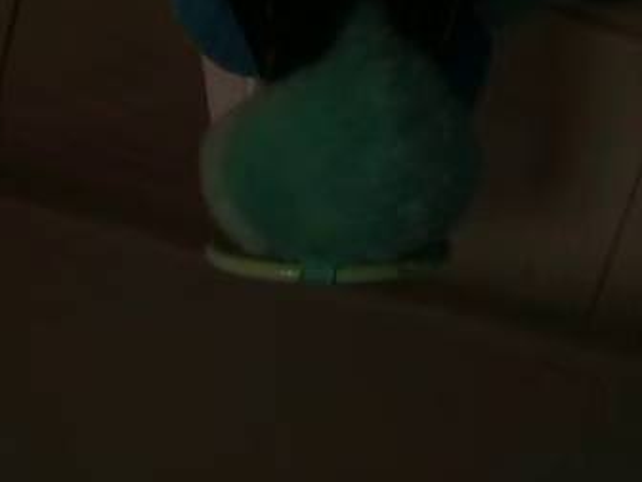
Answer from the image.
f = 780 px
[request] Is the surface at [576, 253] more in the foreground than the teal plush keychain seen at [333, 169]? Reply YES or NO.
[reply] NO
